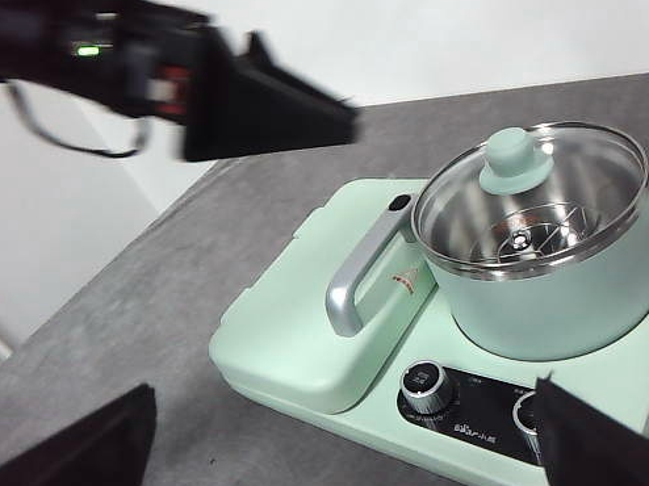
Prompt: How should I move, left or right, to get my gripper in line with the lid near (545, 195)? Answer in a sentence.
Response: Aligning the TCP with the lid near (545, 195) requires a shift to the right.

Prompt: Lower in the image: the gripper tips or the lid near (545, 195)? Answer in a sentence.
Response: The gripper tips are lower in the image.

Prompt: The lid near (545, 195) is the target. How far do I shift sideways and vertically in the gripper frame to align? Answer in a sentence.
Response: The sideways and vertical offset from the gripper's axis to the lid near (545, 195) is 5.4 in to the right and 1.3 in down.

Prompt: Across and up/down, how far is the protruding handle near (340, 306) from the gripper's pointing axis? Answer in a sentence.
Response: To center the protruding handle near (340, 306) on the tool axis, the gripper moves 0.1 in to the left and 4.9 in down.

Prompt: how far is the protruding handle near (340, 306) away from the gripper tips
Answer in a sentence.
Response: The distance from the fingertips to the protruding handle near (340, 306) is 12.8 in.

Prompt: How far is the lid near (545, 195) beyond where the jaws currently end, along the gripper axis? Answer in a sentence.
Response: Only counting the approach direction, the lid near (545, 195) is forward of the fingertip plane by 11.4 in.

